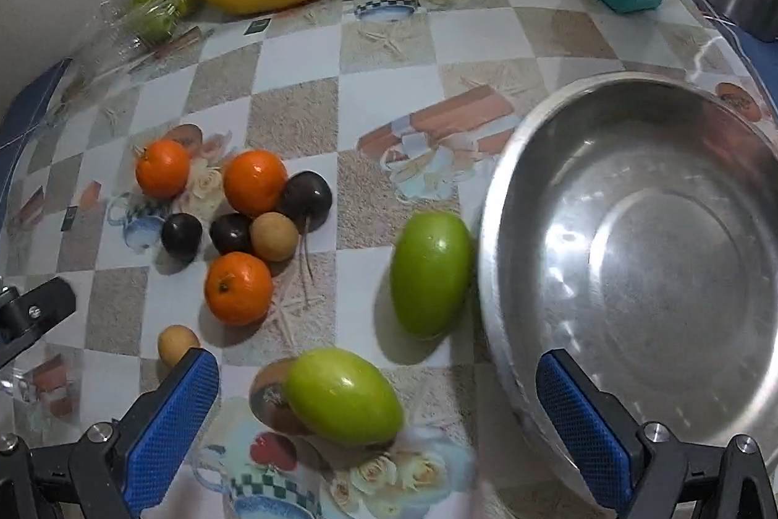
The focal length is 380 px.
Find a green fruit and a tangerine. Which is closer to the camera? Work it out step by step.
Green fruit: pixel (432, 255), depth ~ 15.4 cm
Tangerine: pixel (254, 179), depth ~ 18.9 cm
Depths: 15.4 < 18.9
Answer: green fruit
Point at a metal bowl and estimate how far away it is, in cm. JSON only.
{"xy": [649, 238], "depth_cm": 16.6}
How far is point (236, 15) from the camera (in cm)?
30.8
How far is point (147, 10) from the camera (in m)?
0.28
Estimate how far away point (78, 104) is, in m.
0.33
